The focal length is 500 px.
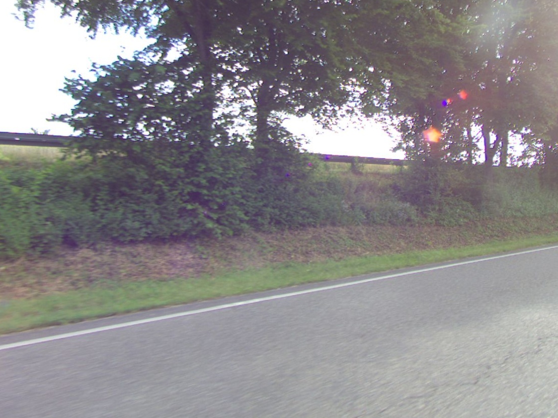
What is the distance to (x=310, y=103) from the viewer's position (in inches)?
627

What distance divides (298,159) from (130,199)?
239 inches

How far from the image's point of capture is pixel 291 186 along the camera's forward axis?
568 inches

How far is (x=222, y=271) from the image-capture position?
10.1 meters

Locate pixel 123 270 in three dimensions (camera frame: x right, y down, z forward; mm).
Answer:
(-2970, 1123, 9364)

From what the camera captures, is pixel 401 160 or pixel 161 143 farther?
pixel 401 160

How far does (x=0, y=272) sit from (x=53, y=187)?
2.73 meters

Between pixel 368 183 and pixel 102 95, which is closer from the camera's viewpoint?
pixel 102 95

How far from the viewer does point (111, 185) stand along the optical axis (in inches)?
457

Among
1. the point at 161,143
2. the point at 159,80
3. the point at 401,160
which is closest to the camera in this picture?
the point at 159,80

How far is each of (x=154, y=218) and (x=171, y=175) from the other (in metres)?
1.31

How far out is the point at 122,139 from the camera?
11.4 m

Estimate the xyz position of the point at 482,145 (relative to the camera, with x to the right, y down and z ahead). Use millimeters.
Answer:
(10663, -3221, 27165)

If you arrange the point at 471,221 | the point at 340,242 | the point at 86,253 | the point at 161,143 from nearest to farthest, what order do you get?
1. the point at 86,253
2. the point at 161,143
3. the point at 340,242
4. the point at 471,221

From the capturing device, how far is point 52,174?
10662 mm

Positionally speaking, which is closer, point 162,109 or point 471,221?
point 162,109

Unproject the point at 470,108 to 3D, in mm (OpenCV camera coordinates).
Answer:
(8732, -4437, 23511)

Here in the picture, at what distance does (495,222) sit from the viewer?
22854 millimetres

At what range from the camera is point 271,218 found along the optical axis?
45.8 ft

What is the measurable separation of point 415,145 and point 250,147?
24.8ft

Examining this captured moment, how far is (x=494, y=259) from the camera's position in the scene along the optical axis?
456 inches

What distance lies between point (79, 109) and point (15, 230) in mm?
3439

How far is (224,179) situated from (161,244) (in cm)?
246
